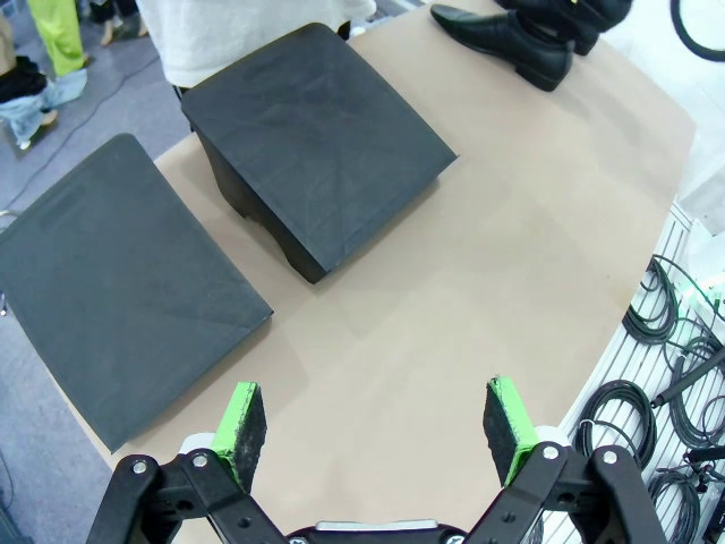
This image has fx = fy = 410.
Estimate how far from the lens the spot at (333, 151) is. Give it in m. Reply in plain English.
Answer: In camera coordinates, the spot at (333, 151) has a depth of 0.423 m.
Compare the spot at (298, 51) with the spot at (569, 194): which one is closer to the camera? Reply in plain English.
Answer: Comparing the spot at (298, 51) with the spot at (569, 194), the nearer to the camera is the spot at (298, 51).
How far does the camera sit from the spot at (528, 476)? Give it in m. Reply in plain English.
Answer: The depth of the spot at (528, 476) is 0.085 m.
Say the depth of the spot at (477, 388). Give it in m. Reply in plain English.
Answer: The spot at (477, 388) appears at a camera distance of 0.426 m.
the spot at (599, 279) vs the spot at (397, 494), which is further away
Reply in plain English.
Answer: Of the spot at (599, 279) and the spot at (397, 494), the more distant from the viewpoint is the spot at (599, 279).
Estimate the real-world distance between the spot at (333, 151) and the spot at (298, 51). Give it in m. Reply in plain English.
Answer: As the crow flies, the spot at (333, 151) to the spot at (298, 51) is 0.139 m.
